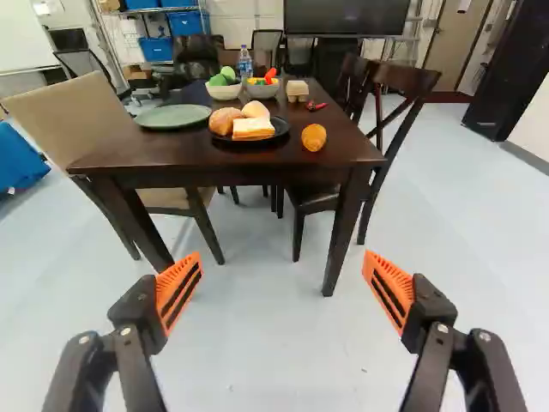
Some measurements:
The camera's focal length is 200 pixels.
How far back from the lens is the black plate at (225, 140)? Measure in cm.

It's roughly 56.9 centimetres from the lens.

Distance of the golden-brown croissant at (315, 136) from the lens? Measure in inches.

About 21.2 inches.

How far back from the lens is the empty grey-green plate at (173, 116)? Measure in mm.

About 744 millimetres from the camera.

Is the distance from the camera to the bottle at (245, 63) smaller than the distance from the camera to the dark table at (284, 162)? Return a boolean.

false

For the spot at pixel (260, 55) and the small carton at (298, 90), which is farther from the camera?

It's the spot at pixel (260, 55).

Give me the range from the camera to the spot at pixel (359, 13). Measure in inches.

Maybe 102.3 inches.

